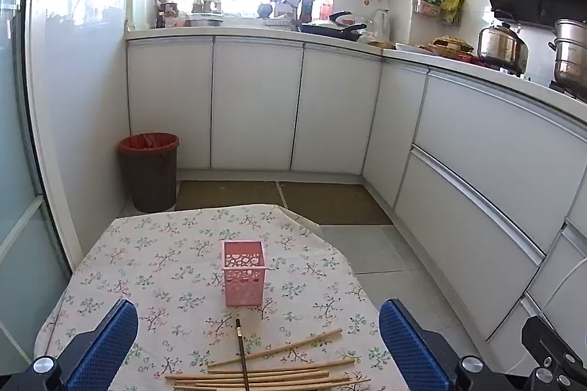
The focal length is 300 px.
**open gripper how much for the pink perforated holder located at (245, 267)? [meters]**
approx. 0.071 m

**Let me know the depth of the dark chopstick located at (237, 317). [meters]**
approx. 0.519 m

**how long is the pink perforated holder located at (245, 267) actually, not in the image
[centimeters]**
approx. 12.3 cm

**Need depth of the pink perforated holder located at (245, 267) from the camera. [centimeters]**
approx. 48.8 cm

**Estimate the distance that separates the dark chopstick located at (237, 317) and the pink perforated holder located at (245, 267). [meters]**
approx. 0.105 m

